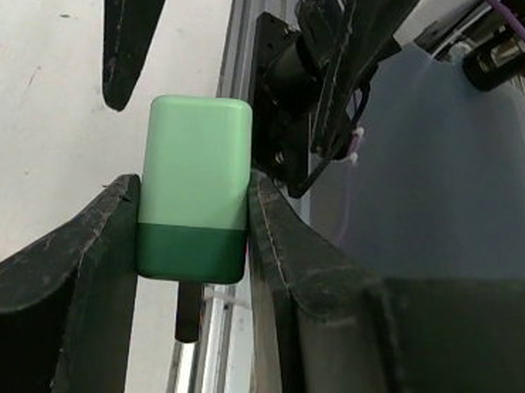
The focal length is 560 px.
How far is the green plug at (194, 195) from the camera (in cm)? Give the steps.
True span ≈ 4.4 cm
Opposite edges: (189, 280), (200, 98)
Span in pixels = sqrt((200 - 189)^2 + (280 - 98)^2) = 182 px
Depth = focal length * true span / span in pixels = 560 * 4.4 / 182 = 13.5 cm
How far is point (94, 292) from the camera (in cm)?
7.3
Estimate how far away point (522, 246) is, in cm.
70.1
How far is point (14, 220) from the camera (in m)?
0.365
